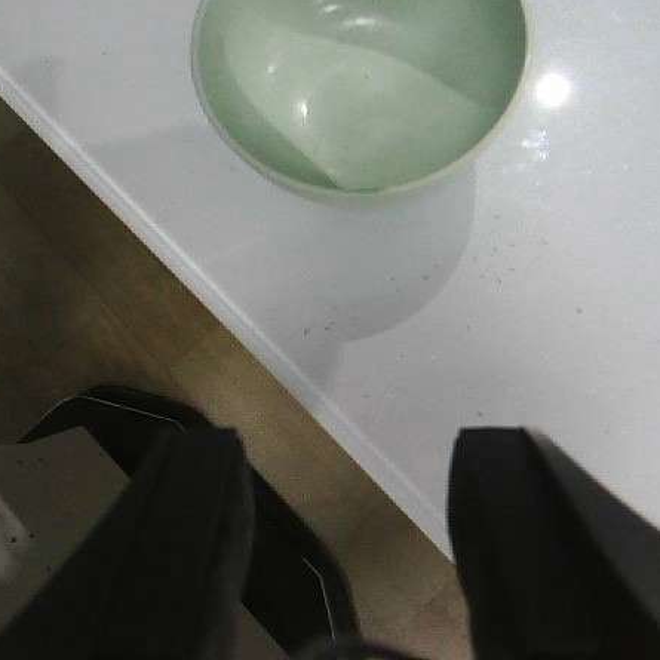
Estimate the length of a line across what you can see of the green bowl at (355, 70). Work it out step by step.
Physical span ≈ 12.7 cm
Edges: (193, 70), (521, 70)
Span in pixels = 521 − 193 = 328 px
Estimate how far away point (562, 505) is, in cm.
8.9
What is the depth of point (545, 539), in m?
0.086
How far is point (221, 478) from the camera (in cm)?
9.6
